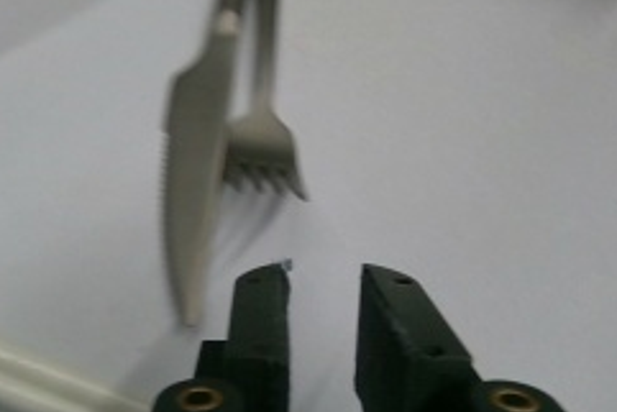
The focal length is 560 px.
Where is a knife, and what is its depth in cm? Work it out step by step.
Location: (203, 80)
Endpoints: (168, 141), (224, 148)
Apparent size = √((224 − 168)² + (148 − 141)²) = 56 px
Actual size ≈ 1.8 cm
Distance from the camera = focal length × actual size / apparent size = 560 × 1.8 / 56 = 18.0 cm
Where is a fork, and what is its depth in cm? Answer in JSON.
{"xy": [259, 149], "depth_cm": 17.9}
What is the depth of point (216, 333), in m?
0.143
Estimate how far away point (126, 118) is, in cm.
17.8
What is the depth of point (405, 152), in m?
0.195
